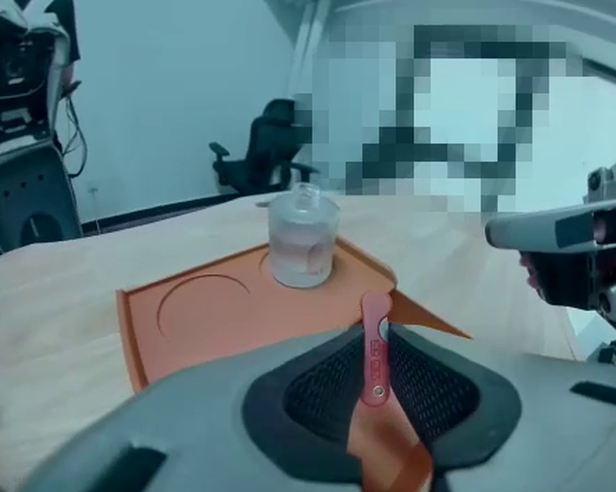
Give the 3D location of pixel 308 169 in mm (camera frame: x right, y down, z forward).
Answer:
(-9, -491, 1319)

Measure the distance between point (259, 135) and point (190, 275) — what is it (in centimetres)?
122.3

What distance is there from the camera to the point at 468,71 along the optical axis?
834 millimetres

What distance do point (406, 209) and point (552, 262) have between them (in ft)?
1.82

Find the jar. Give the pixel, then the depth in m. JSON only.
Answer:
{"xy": [303, 236], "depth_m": 0.180}

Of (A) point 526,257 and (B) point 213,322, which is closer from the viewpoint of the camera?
(A) point 526,257

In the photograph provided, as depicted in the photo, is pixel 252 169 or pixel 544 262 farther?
pixel 252 169

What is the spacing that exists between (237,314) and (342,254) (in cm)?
13.9

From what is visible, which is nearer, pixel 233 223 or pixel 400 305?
pixel 400 305

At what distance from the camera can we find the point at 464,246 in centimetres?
44.2

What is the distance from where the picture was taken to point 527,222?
0.288 ft

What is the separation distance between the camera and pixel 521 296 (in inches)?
11.29

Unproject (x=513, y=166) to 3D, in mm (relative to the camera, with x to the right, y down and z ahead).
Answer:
(1215, -470, 820)

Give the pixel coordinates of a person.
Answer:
(20, 18)

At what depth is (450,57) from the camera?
2.864 feet

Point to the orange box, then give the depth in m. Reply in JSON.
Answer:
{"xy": [195, 319], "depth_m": 0.175}

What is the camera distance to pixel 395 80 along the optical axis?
116.5cm

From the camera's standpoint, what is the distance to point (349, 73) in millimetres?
1302

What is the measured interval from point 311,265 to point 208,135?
198.3 centimetres

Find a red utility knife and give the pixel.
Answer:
[375,347]

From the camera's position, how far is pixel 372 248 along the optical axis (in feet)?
1.34
